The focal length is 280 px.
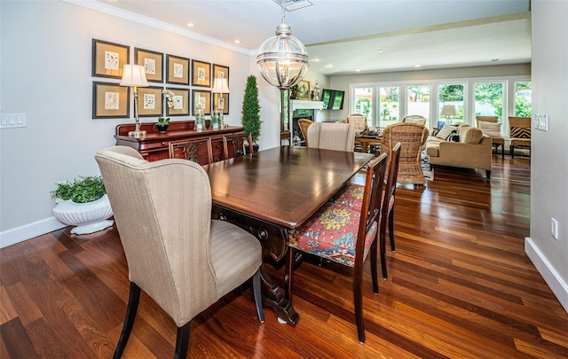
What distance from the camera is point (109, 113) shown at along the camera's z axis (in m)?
3.17

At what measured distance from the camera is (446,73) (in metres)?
8.38

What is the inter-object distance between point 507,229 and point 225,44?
4.46m

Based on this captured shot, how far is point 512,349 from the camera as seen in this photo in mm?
1420

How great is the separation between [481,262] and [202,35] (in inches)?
169

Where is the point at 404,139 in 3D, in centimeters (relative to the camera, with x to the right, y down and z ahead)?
(184, -61, 433)

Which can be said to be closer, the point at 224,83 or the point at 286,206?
the point at 286,206

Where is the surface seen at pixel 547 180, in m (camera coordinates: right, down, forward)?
(1.85, 0.01, 1.99)

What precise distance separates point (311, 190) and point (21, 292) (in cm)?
204

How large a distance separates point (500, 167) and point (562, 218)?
490cm

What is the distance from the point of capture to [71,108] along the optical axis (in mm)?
2875

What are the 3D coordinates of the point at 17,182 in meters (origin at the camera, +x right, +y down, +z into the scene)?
(-2.46, 0.02, 2.61)

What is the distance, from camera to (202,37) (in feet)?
13.5

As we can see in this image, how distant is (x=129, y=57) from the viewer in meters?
3.27

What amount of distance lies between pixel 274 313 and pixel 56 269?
175 centimetres

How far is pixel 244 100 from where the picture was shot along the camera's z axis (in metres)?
4.91

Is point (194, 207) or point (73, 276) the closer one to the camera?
point (194, 207)

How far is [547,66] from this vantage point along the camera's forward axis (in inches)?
76.3

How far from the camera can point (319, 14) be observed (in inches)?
127

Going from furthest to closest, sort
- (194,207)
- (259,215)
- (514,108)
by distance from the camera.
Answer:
(514,108)
(259,215)
(194,207)

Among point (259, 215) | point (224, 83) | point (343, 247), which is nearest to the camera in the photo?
point (259, 215)

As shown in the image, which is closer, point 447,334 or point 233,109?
point 447,334

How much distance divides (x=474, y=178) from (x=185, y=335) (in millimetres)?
5273
